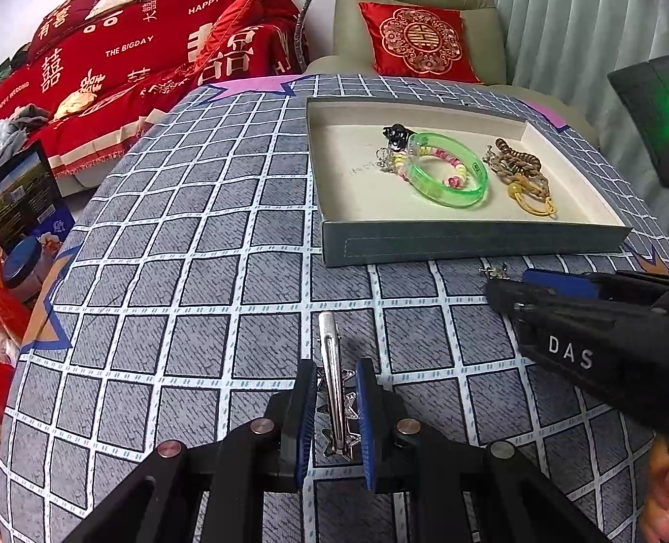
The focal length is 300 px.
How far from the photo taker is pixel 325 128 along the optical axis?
0.986 feet

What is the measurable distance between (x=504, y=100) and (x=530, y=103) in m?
0.10

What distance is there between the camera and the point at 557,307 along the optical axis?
0.309 ft

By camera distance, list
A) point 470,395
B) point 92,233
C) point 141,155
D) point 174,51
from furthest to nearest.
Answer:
point 174,51
point 141,155
point 92,233
point 470,395

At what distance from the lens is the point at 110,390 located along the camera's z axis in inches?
4.92

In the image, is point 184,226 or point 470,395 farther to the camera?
point 184,226

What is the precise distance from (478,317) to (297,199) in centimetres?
15.0

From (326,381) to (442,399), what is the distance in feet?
0.20

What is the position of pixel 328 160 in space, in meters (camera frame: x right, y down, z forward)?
(-0.005, -0.097, 0.255)

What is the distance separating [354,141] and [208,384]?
0.25 metres

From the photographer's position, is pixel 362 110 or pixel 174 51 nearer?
pixel 362 110

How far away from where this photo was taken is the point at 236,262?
7.19 inches

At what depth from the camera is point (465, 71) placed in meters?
0.88

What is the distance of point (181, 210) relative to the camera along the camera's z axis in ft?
0.71

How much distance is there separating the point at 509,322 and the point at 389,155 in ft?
0.58

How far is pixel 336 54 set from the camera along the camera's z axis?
1009 mm

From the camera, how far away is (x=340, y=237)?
163mm

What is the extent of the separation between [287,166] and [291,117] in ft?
0.39

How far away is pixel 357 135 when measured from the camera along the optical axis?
11.52 inches

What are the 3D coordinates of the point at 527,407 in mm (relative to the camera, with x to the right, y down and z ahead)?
(102, 70, 124)

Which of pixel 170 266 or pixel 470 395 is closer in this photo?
pixel 470 395

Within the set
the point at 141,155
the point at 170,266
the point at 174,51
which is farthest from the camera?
the point at 174,51

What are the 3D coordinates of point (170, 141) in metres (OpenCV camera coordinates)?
(-0.198, -0.161, 0.306)
